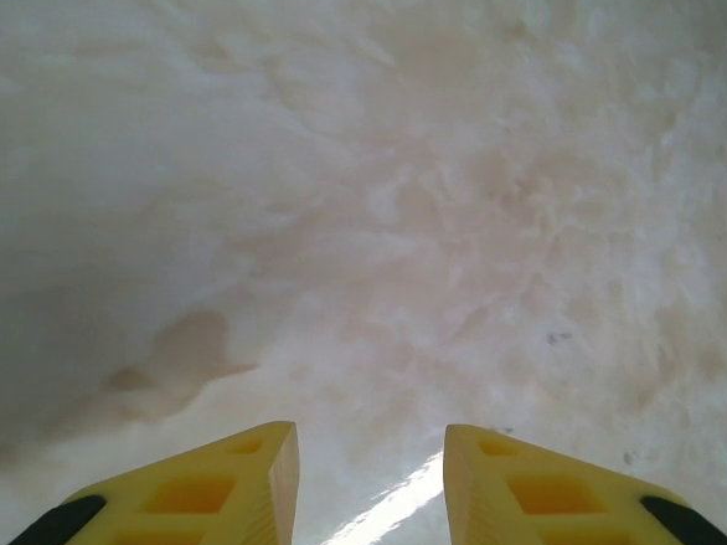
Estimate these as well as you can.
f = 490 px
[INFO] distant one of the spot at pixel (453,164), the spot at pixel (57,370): spot at pixel (453,164)
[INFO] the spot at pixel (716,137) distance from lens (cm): 30.3
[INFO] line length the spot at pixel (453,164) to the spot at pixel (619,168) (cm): 11.0
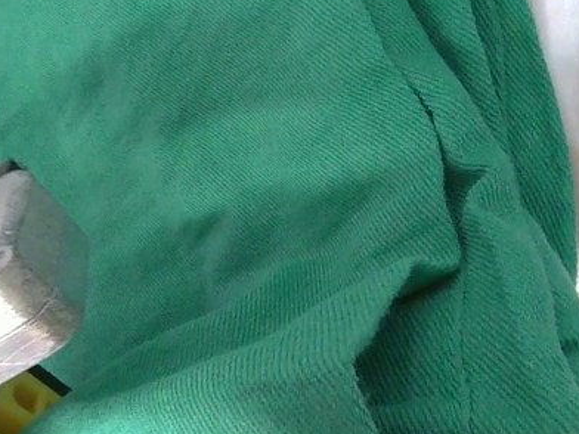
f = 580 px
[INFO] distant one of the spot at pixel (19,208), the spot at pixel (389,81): spot at pixel (389,81)
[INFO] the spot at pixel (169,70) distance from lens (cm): 22.5
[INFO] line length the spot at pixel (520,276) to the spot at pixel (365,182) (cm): 5.5
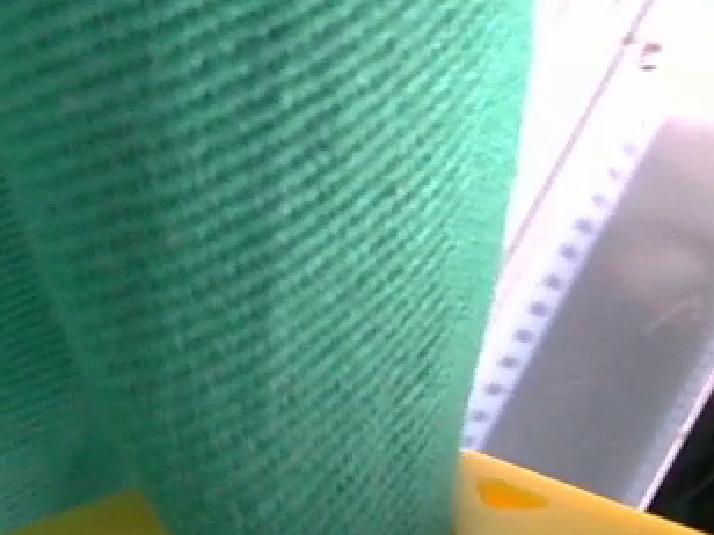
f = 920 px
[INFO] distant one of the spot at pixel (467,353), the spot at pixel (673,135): spot at pixel (673,135)
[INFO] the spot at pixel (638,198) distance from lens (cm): 37.3
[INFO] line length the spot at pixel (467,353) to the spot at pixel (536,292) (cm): 26.5
